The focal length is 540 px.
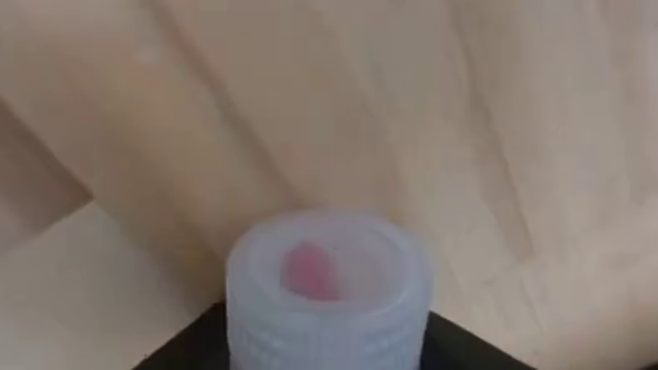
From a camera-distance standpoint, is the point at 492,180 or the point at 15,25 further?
the point at 492,180

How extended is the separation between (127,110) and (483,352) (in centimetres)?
6.6

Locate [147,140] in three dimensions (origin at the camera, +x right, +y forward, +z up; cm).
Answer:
(-2.8, 8.3, 0.7)

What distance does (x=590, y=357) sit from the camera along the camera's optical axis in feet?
0.430

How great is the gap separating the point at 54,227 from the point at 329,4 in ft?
0.186

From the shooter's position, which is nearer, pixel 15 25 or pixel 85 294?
pixel 15 25

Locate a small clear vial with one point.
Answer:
(327, 354)

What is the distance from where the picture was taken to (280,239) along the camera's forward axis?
86 mm

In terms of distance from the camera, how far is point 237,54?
7.9 cm

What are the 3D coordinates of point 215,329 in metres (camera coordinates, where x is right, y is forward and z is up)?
(-0.019, 0.088, -0.024)

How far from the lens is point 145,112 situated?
0.264ft

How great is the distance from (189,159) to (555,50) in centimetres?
5.9

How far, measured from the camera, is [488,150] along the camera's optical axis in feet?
0.314

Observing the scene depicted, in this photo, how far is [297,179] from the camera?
0.300 feet

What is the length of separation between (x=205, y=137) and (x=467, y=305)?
0.065 metres

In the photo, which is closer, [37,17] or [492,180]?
[37,17]

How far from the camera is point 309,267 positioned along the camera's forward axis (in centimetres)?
8.4

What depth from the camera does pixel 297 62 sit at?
0.081m
